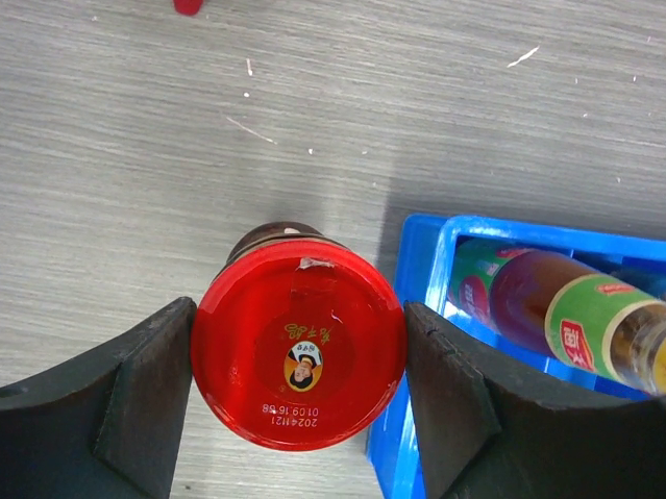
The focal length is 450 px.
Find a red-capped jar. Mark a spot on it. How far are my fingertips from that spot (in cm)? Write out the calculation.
Where the fingertips would meet: pixel (297, 306), depth ≈ 14.9 cm
Red-capped jar: pixel (300, 332), depth ≈ 13.3 cm
Forward = object depth − fingertip depth = 13.3 − 14.9 = -1.6 cm
Right of the fingertips ≈ 0.1 cm
Down from the fingertips ≈ 0.6 cm
Straight-line distance = √(forward² + right² + down²) = √((-1.6)² + 0.1² + 0.6²) = 1.7 cm
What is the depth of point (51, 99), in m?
0.29
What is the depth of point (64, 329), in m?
0.31
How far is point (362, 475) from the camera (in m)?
0.34
